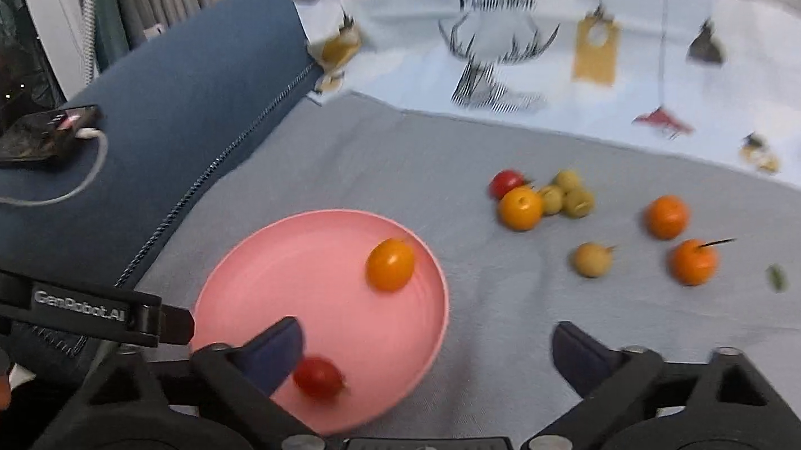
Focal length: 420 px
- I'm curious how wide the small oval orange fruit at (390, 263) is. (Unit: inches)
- 1.4in
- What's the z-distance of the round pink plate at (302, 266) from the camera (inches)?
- 13.5in
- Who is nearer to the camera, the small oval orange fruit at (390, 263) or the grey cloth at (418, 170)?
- the small oval orange fruit
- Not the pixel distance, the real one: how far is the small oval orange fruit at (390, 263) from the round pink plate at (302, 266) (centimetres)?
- 8.5cm
